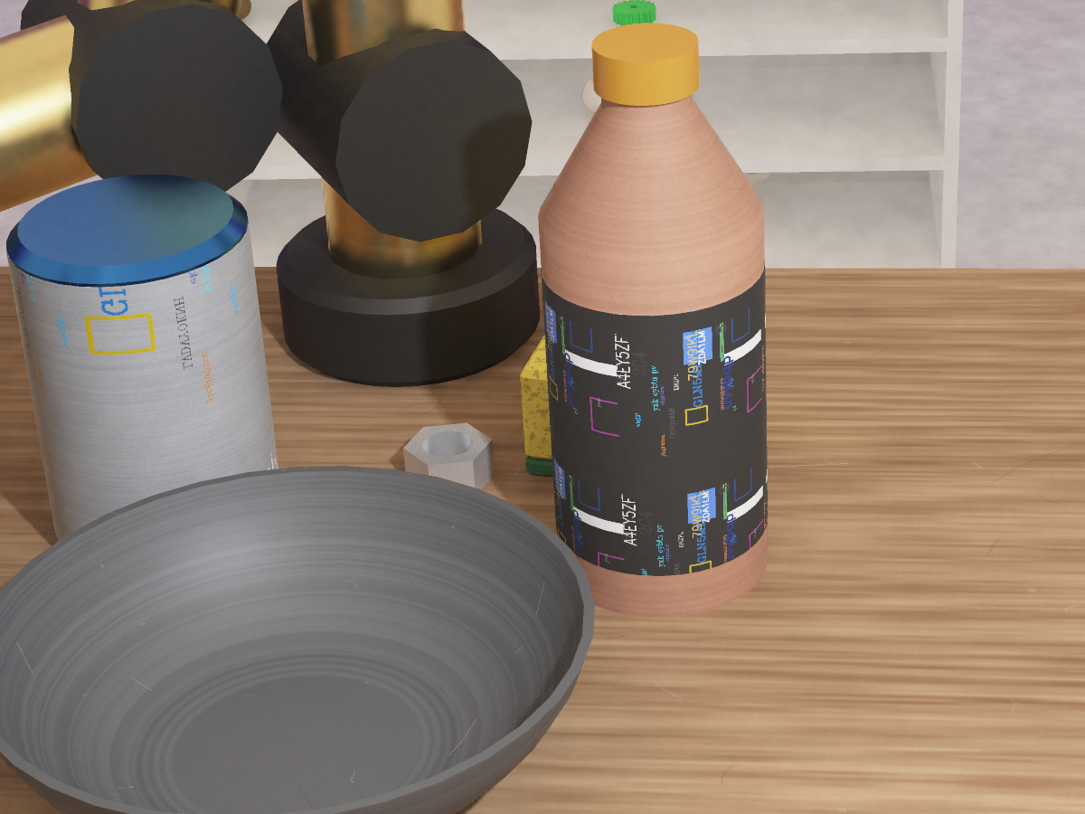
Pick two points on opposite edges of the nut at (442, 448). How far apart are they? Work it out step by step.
True size ≈ 2.9 cm
Opposite edges: (410, 441), (493, 460)
Apparent size = √((493 − 410)² + (460 − 441)²) = 85 px
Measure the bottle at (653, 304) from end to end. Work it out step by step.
True size ≈ 17.8 cm
Opposite edges: (645, 24), (663, 617)
Apparent size = √((663 − 645)² + (617 − 24)²) = 593 px
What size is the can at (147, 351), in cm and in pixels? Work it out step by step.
True size ≈ 10.2 cm
Opposite edges: (117, 177), (171, 489)
Apparent size = √((171 − 117)² + (489 − 177)²) = 317 px
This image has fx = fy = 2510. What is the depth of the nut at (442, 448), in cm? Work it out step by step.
Depth = focal length × true size ÷ apparent size = 2510 × 2.9 ÷ 85 = 85.6 cm
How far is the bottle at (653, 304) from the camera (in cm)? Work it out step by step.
Depth = focal length × true size ÷ apparent size = 2510 × 17.8 ÷ 593 = 75.3 cm
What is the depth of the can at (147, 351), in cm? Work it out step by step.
Depth = focal length × true size ÷ apparent size = 2510 × 10.2 ÷ 317 = 80.8 cm
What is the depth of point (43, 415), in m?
0.78
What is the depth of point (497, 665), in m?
0.72
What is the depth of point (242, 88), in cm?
85.5
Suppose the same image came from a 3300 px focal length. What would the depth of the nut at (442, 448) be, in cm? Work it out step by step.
Depth = focal length × true size ÷ apparent size = 3300 × 2.9 ÷ 85 = 112.6 cm
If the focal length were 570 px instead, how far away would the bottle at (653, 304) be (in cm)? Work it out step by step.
Depth = focal length × true size ÷ apparent size = 570 × 17.8 ÷ 593 = 17.1 cm
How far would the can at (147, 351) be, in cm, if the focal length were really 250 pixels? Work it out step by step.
Depth = focal length × true size ÷ apparent size = 250 × 10.2 ÷ 317 = 8.0 cm
